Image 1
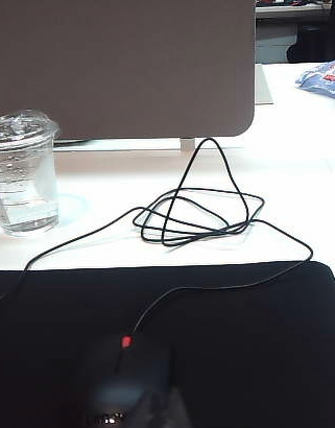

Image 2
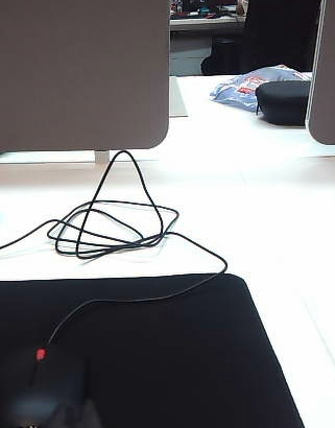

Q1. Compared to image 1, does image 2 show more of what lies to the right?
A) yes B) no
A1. A

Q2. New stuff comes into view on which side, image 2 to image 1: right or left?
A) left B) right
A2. A

